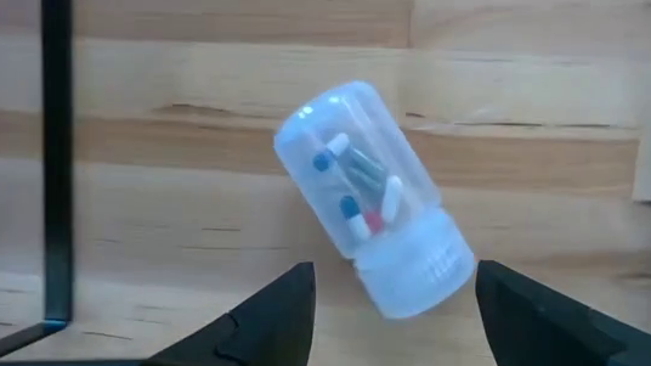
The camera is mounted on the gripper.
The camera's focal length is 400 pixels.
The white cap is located 0.008 m from the end effector's fingertips.
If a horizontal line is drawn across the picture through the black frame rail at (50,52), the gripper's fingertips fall below it.
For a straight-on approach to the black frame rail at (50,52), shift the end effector 0.128 m to the left and 0.059 m up.
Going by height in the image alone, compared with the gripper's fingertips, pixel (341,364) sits lower.
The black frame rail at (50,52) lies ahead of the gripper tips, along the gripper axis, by 0.060 m.
